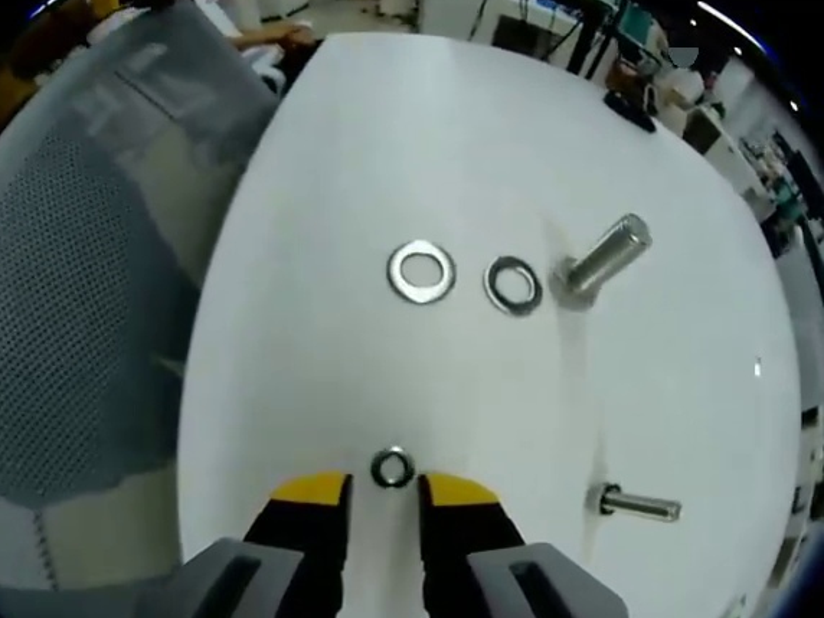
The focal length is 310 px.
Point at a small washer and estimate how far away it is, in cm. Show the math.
Pixel: (395, 466)
Opposite edges: (370, 467), (414, 467)
Span in pixels = 414 - 370 = 44 px
True span ≈ 1.9 cm
Depth = focal length · true span / span in pixels = 310 · 1.9 / 44 = 13.4 cm
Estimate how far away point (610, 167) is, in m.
0.189
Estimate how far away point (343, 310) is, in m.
0.145
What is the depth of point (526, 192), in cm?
17.0
